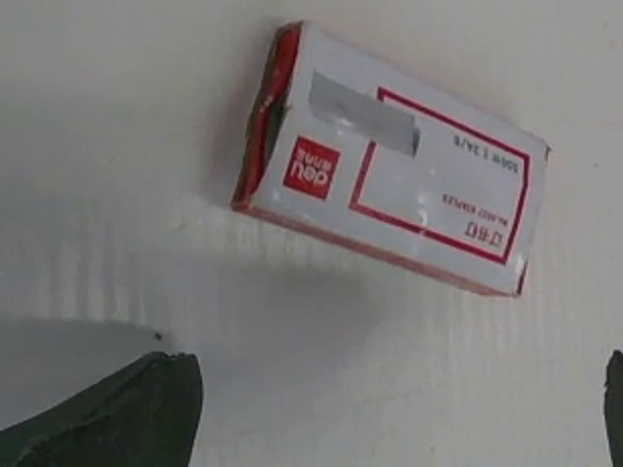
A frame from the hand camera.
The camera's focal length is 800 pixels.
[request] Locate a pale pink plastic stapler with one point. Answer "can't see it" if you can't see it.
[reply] can't see it
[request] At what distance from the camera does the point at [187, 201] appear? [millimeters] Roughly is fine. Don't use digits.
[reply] one hundred fifty-eight millimetres
